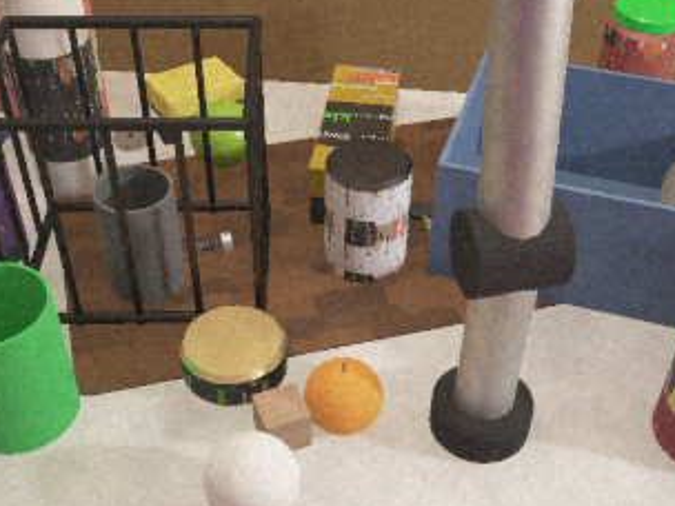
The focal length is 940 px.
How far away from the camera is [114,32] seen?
53.54 inches

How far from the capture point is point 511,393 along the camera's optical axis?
67.5 cm

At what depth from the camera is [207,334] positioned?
29.26 inches

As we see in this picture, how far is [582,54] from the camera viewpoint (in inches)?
51.62

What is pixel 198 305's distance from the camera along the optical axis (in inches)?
30.88

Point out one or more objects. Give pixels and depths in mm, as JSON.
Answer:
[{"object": "can", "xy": [367, 209], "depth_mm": 783}]

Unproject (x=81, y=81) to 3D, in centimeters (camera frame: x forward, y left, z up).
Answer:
(81.8, 22.0, 14.7)

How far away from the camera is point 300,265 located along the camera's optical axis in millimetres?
860

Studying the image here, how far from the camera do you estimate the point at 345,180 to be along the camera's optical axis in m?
0.776

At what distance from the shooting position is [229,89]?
1.049m
